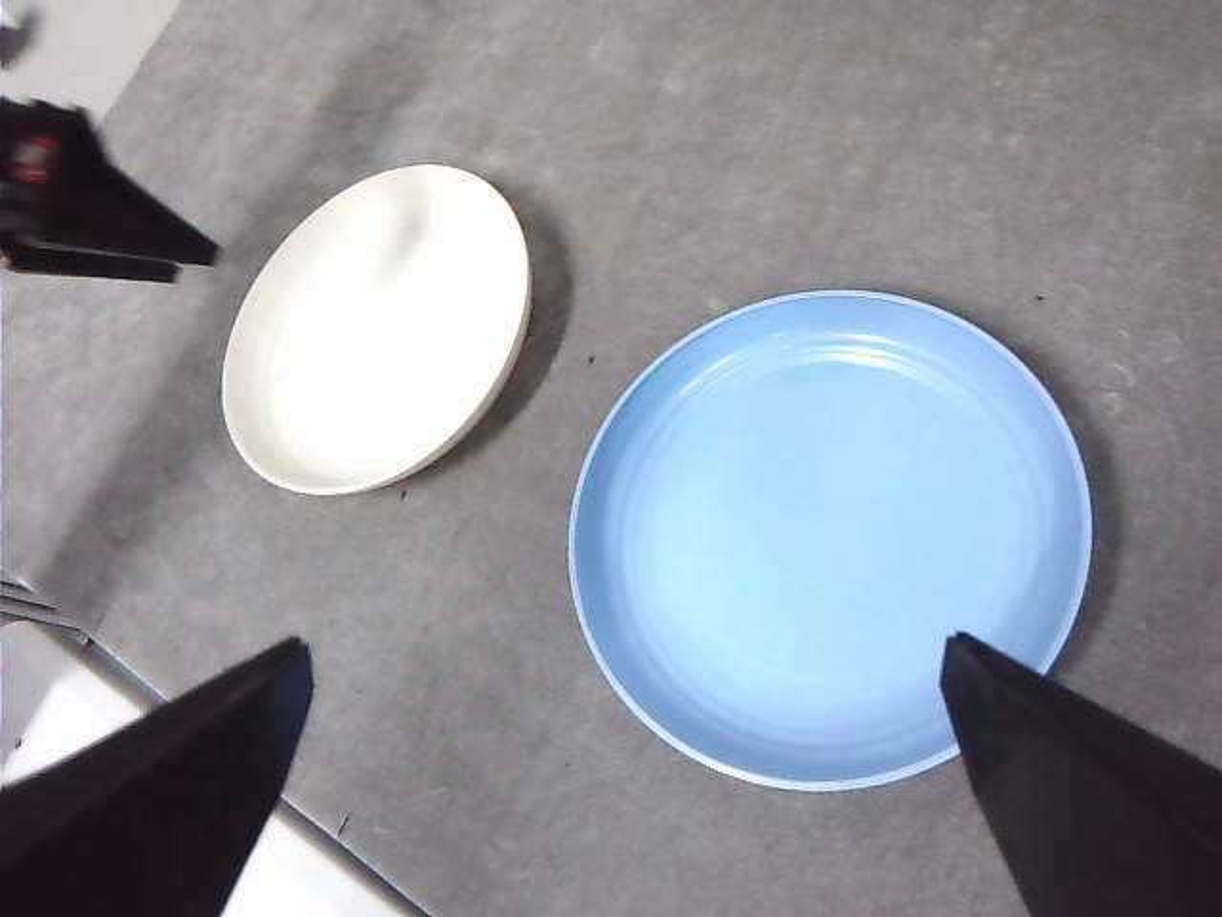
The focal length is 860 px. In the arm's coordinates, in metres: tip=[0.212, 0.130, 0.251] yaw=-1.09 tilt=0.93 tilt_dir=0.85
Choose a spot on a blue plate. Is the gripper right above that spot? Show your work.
Blue plate: pixel (829, 535)
Going straight down, the gripper lands at: (905, 806)
Gap right in the picture ≈ -0.013 m
Gap up in the picture ≈ 0.100 m
Picture right, in the arm's axes = (cos(yaw), sin(yaw)) = (cos(-1.09), sin(-1.09)) = (0.462, -0.887)
Picture up, in the arm's axes = (-sin(yaw), cos(yaw)) = (0.887, 0.462)
Move = gap right × picture right + gap up × picture up = -0.013 × (0.462, -0.887) + 0.100 × (0.887, 0.462) = (0.083, 0.058) m
Target = tip + move = (0.212, 0.130) + (0.083, 0.058) = (0.295, 0.188) m
Distance to move = √(0.083² + 0.058²) = 0.101 m
Lined up (within 0.02 m)? 0.101 ≥ 0.02, so no
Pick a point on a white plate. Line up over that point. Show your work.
White plate: pixel (373, 327)
Going straight down, the gripper lands at: (905, 806)
Gap right in the picture ≈ -0.258 m
Gap up in the picture ≈ 0.263 m
Picture right, in the arm's axes = (cos(yaw), sin(yaw)) = (cos(-1.09), sin(-1.09)) = (0.462, -0.887)
Picture up, in the arm's axes = (-sin(yaw), cos(yaw)) = (0.887, 0.462)
Move = gap right × picture right + gap up × picture up = -0.258 × (0.462, -0.887) + 0.263 × (0.887, 0.462) = (0.114, 0.350) m
Target = tip + move = (0.212, 0.130) + (0.114, 0.350) = (0.326, 0.480) m
Distance to move = √(0.114² + 0.350²) = 0.368 m
Lined up to begin with (within 0.02 m)? 0.368 ≥ 0.02, so no
